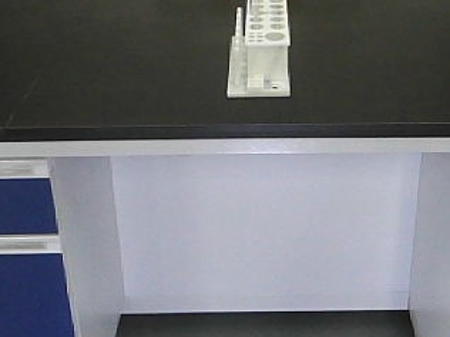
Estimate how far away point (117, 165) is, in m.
1.483
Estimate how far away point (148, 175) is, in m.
1.491
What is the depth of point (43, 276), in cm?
118.2
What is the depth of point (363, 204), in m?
1.543
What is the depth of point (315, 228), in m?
1.567
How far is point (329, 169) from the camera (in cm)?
149.8
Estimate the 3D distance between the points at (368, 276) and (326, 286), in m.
0.100
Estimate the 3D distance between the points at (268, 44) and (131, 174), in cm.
57.0
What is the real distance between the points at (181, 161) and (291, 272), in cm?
38.8
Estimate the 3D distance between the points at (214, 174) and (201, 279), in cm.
29.5
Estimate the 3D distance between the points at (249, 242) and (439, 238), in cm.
44.5
